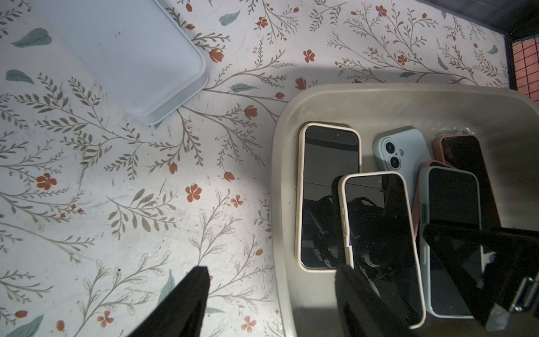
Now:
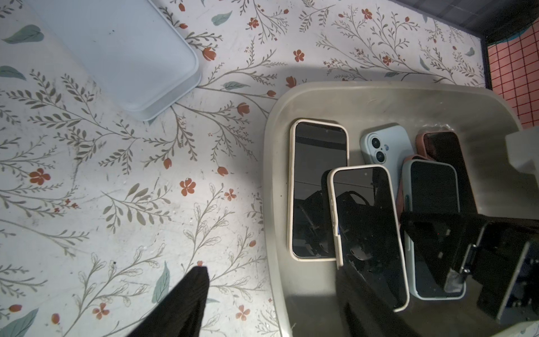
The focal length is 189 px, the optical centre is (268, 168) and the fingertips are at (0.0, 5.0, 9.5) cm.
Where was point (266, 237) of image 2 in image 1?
[274, 246]
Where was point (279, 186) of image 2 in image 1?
[287, 192]
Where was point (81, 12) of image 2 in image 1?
[87, 14]
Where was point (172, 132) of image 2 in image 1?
[178, 137]
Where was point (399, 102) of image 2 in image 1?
[416, 105]
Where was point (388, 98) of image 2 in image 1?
[404, 100]
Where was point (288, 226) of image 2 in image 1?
[296, 235]
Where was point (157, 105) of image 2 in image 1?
[163, 108]
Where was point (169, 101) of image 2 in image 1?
[175, 104]
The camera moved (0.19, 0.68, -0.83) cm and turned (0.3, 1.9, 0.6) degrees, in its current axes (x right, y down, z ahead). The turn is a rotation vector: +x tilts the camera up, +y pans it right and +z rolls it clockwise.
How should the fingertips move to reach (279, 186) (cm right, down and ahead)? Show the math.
Match in image 1: (287, 192)
Lens distortion: small
Corrected for the turn = (287, 192) rotated by (-0.3, -1.9, -0.6) degrees = (281, 193)
Shift in y = 193 - 186 = 7 px, too small to triangulate
Estimated depth ≈ 21.5 cm
Right of the camera ≈ 1.2 cm
Down from the camera ≈ 1.9 cm
Offset = (right, down, depth) - fingertips = (1.2, 1.9, 21.5) - (0.0, 5.0, 9.5) = (1.2, -3.1, 12.0) cm
Between the fingers? no
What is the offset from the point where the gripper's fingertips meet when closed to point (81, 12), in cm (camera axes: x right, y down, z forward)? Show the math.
Match in image 1: (87, 14)
Lens distortion: small
Corrected for the turn = (87, 14) rotated by (-0.3, -1.9, -0.6) degrees = (74, 13)
Shift in x = 74 - 81 = -7 px, too small to triangulate
Estimated depth ≈ 17.4 cm
Right of the camera ≈ -17.3 cm
Down from the camera ≈ -13.5 cm
Offset = (right, down, depth) - fingertips = (-17.3, -13.5, 17.4) - (0.0, 5.0, 9.5) = (-17.3, -18.5, 7.9) cm
Between the fingers? no
